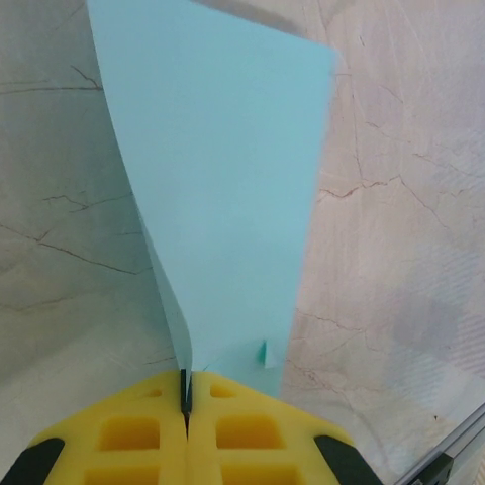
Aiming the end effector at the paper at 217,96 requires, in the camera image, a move up.
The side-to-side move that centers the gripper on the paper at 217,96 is 9 millimeters to the right.
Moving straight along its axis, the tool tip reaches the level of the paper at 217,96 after 57 millimeters.
